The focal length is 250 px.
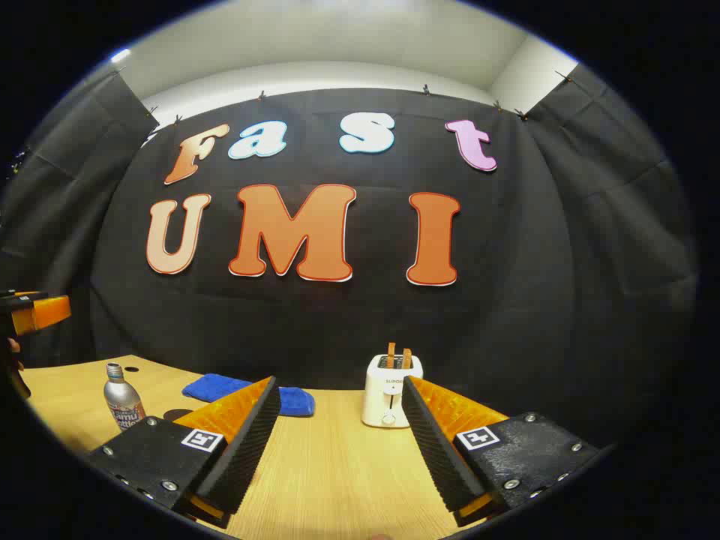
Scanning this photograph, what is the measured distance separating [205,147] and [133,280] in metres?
0.69

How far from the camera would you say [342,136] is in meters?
0.73

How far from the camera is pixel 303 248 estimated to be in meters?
0.64

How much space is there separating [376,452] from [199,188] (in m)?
1.00

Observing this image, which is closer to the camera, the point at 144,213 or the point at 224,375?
the point at 224,375

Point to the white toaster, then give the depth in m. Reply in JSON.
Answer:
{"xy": [389, 391], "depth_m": 0.387}

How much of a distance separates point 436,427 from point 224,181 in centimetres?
88.8

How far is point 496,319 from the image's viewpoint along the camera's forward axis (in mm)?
599

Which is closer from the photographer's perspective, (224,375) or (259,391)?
(259,391)

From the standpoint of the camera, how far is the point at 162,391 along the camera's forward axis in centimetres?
39.9

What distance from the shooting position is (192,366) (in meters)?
0.57

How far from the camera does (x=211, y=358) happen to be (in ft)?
1.91

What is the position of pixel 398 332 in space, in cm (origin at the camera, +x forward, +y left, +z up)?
(61.5, -10.5, -18.8)

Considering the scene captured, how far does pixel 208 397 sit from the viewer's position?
42.6 cm

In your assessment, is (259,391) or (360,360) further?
(360,360)

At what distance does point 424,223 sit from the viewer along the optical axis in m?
0.63

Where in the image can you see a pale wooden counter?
[328, 466]

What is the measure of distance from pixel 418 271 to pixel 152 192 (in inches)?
43.13

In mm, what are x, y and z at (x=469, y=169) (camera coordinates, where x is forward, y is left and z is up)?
(674, -370, 374)
